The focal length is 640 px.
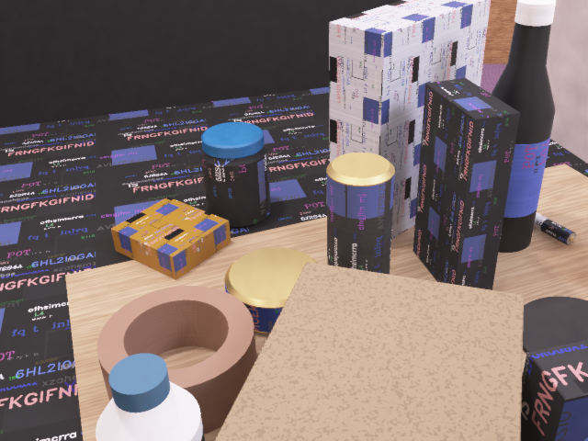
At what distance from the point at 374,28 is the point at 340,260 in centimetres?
19.8

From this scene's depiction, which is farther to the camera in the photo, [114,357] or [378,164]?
[378,164]

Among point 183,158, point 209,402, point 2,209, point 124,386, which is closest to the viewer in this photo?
point 124,386

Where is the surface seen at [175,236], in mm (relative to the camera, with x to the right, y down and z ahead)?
(-113, 15, 620)

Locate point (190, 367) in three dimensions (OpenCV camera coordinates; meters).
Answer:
(-0.070, 0.100, 0.439)

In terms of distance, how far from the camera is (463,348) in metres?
0.397

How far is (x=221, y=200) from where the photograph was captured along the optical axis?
662mm

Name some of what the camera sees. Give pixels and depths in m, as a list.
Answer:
- jar (236, 174): 0.643 m
- bottle (535, 119): 0.554 m
- box (171, 237): 0.619 m

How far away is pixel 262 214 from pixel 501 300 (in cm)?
30.7

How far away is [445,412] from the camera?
0.355 metres

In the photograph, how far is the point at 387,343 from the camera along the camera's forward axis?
0.404 meters

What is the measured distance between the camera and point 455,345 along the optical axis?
400mm

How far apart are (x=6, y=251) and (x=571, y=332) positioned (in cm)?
54.1

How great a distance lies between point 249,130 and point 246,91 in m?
0.370

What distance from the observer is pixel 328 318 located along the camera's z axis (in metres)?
0.426

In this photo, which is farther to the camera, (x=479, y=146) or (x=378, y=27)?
(x=378, y=27)

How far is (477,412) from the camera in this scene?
35.4 centimetres

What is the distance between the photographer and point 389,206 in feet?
1.647
